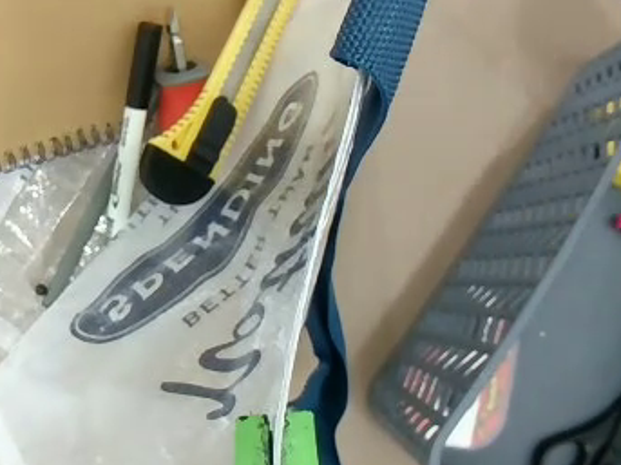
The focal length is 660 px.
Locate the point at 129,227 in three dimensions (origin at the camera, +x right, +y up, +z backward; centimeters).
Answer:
(-9.0, 0.3, -31.9)

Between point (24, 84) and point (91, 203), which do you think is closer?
point (24, 84)

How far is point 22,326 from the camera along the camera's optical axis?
0.322 metres

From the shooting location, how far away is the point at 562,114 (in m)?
0.393

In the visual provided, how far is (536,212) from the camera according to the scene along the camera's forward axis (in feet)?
1.102

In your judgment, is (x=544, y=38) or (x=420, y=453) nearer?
(x=420, y=453)

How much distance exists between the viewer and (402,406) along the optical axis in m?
0.330

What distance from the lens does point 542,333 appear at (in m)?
0.409

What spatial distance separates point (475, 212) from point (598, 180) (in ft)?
0.355

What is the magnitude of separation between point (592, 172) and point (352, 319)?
0.521ft

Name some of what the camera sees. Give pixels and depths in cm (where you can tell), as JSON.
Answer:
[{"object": "yellow box cutter", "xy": [241, 38]}, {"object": "grey lattice basket", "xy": [478, 362], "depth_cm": 28.5}, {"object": "tan spiral notebook", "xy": [46, 0], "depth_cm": 23.9}]

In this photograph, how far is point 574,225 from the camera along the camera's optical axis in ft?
0.965

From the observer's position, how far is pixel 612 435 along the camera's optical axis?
40.8cm

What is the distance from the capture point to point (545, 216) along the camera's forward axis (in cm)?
32.5

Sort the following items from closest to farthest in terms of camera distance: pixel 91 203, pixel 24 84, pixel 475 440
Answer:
1. pixel 24 84
2. pixel 91 203
3. pixel 475 440

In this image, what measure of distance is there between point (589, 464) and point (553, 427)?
39 millimetres

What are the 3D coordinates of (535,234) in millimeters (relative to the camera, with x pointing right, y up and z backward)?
(114, 0, -322)

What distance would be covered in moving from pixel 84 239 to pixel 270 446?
231 mm
